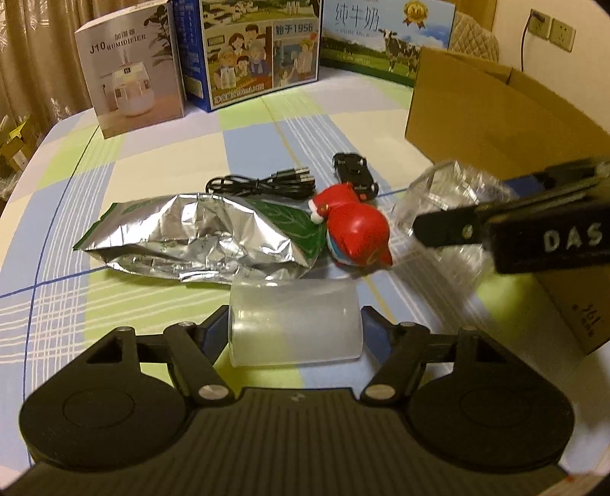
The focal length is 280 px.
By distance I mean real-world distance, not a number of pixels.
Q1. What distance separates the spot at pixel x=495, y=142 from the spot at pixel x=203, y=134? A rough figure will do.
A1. 13 inches

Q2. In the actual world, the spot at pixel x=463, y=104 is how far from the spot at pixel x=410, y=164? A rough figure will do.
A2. 4 inches

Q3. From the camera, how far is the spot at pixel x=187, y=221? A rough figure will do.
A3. 7 inches

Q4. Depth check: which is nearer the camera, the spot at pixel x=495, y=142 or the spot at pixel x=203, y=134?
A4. The spot at pixel x=495, y=142

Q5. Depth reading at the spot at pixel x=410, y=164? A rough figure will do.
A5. 12 inches

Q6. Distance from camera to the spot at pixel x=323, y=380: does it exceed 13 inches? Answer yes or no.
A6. No

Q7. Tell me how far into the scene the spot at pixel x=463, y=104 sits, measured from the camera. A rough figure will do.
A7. 9 inches

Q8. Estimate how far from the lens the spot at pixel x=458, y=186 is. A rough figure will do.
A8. 6 inches

